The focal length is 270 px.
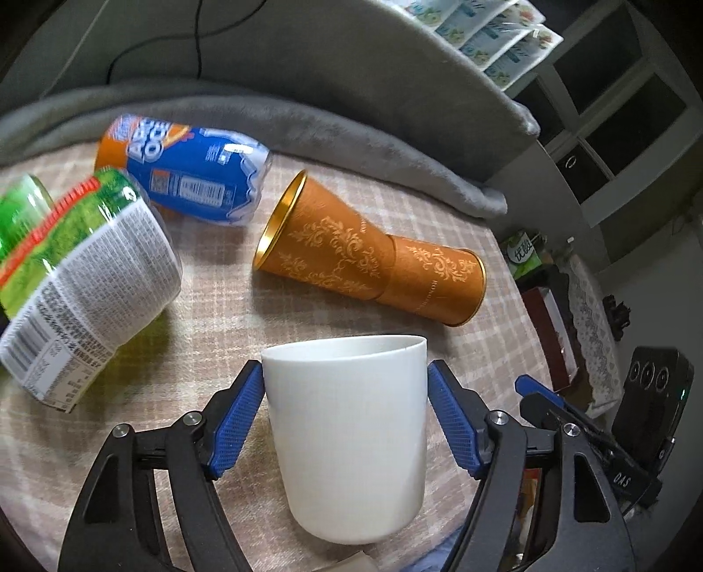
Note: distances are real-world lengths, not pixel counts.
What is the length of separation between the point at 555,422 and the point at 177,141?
27.8 cm

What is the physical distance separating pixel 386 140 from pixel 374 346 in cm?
24.7

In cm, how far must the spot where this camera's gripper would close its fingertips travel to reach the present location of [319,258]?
6.2

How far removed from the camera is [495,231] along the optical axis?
1.987 ft

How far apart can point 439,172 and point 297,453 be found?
34.3 cm

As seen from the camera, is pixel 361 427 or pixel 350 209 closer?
pixel 361 427

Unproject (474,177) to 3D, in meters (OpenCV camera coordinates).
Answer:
(0.225, -0.202, 0.408)

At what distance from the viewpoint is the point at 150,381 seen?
0.381 ft

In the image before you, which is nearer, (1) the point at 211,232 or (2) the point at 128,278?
(2) the point at 128,278

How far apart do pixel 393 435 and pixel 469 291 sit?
0.146 metres

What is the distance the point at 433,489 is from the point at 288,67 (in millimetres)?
397

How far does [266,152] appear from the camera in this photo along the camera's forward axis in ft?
0.492

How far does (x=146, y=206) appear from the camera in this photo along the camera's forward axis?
83mm

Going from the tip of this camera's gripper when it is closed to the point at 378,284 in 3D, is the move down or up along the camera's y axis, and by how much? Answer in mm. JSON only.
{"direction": "up", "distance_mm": 40}

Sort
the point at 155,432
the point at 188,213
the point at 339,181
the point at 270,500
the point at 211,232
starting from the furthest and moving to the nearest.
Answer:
the point at 339,181 > the point at 211,232 > the point at 188,213 > the point at 270,500 > the point at 155,432

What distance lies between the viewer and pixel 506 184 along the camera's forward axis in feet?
1.437

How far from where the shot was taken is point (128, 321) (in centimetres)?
8.5

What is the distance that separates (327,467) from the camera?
0.082 m

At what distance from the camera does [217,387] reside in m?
0.135

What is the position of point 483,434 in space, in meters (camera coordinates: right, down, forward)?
(0.041, 0.042, 0.065)

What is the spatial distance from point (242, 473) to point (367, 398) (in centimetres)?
10.0

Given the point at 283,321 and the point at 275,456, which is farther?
the point at 283,321

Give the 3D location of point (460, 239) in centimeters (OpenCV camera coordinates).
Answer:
(15.9, -7.5, 35.1)

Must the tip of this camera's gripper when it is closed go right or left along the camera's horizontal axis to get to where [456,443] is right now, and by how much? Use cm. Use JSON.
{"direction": "right", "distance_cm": 3.7}

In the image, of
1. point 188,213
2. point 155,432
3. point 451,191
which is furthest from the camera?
point 451,191

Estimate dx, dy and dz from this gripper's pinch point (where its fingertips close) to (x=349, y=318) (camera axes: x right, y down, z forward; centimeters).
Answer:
(0.3, -1.5, 7.2)

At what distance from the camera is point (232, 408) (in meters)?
0.079
